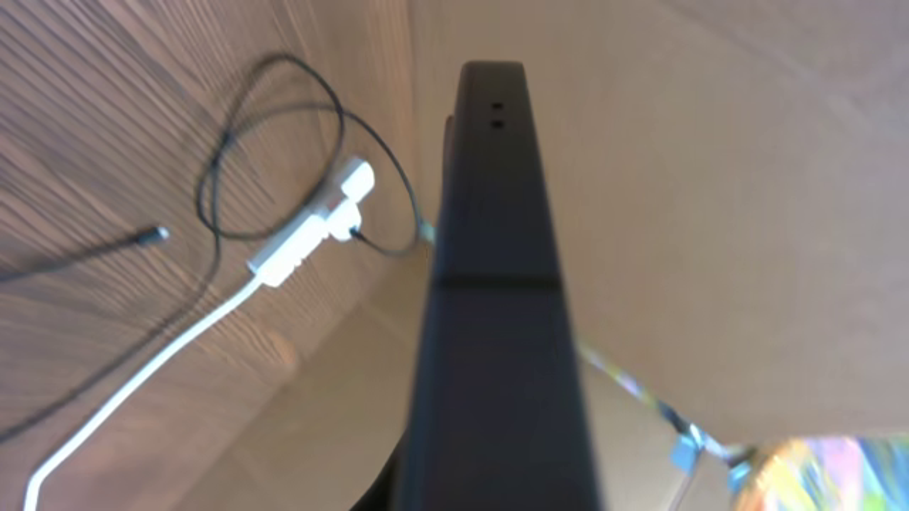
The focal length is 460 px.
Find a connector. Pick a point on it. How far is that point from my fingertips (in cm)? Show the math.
Where the fingertips would meet: pixel (451, 419), depth ≈ 9.5 cm
Connector: pixel (330, 217), depth ≈ 58.1 cm
Ahead = object depth - fingertip depth = 58.1 - 9.5 = 48.6 cm
Right of the fingertips ≈ -15.7 cm
Down from the fingertips ≈ -8.2 cm
Total distance = √(ahead² + right² + down²) = √(48.6² + (-15.7)² + (-8.2)²) = 51.7 cm
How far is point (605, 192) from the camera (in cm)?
58.7
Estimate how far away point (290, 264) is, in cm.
61.5
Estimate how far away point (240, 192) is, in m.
0.489
